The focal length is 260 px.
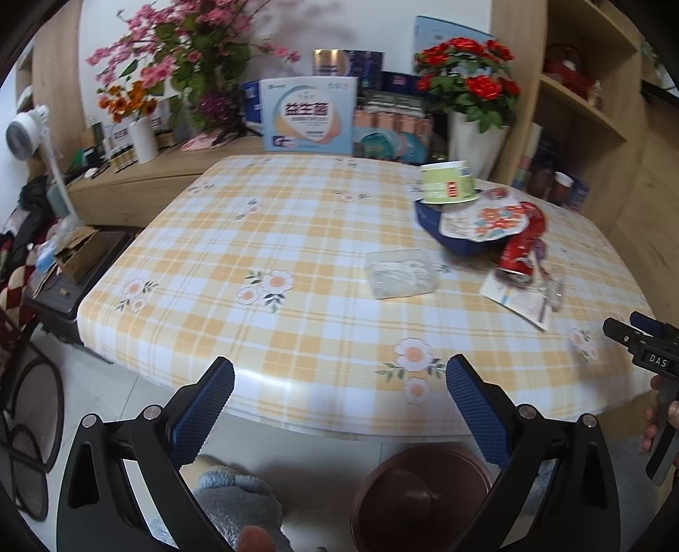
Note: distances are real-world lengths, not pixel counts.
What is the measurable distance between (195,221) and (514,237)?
467 mm

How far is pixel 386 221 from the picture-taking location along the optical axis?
1.302 ft

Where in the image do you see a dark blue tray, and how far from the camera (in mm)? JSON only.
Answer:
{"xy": [429, 221], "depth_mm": 337}

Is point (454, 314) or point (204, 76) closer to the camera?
point (454, 314)

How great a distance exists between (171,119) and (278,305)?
99.3cm

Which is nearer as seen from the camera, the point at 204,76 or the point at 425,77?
the point at 425,77

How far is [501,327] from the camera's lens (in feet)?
0.863

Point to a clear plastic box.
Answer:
(401,274)

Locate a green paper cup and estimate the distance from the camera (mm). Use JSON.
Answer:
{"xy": [448, 181], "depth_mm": 297}

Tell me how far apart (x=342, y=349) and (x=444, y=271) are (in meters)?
0.176

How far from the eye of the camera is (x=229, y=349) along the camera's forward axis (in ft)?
0.772

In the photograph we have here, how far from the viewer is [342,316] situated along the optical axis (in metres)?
0.270

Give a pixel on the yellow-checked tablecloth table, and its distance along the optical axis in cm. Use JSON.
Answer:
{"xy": [297, 323], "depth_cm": 26.1}

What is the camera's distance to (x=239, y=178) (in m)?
0.503

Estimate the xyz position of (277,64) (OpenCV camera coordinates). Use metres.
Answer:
(-0.227, -0.817, 0.707)

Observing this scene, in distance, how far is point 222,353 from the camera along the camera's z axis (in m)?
0.231

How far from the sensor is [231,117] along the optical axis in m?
0.776

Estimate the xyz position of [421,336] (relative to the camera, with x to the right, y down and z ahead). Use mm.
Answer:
(86, 55, 256)

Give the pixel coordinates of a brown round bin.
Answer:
[418, 501]

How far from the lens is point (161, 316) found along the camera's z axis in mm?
253

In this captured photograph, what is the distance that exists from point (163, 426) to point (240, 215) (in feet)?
1.264

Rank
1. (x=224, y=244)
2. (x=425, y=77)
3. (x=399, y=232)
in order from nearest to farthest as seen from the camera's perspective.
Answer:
(x=224, y=244) → (x=399, y=232) → (x=425, y=77)
